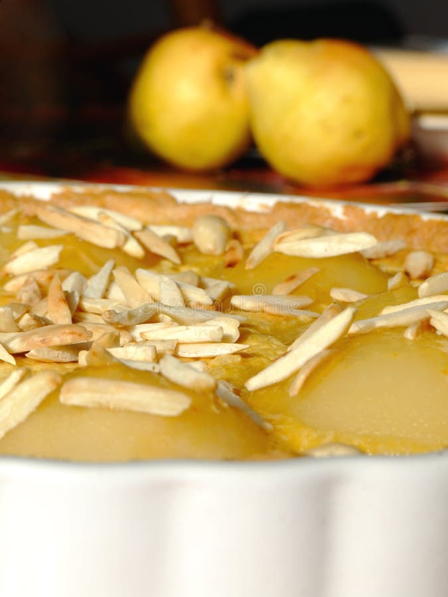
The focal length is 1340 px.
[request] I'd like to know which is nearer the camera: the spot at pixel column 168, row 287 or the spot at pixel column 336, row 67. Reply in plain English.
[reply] The spot at pixel column 168, row 287, by the look of it.
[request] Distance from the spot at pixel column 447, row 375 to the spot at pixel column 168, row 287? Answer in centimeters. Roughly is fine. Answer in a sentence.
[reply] I'd say 10 cm.
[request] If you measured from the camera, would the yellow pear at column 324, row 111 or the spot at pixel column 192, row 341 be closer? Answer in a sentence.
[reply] The spot at pixel column 192, row 341 is closer to the camera.
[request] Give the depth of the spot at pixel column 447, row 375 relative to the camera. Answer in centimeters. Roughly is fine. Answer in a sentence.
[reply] I'd estimate 36 cm.
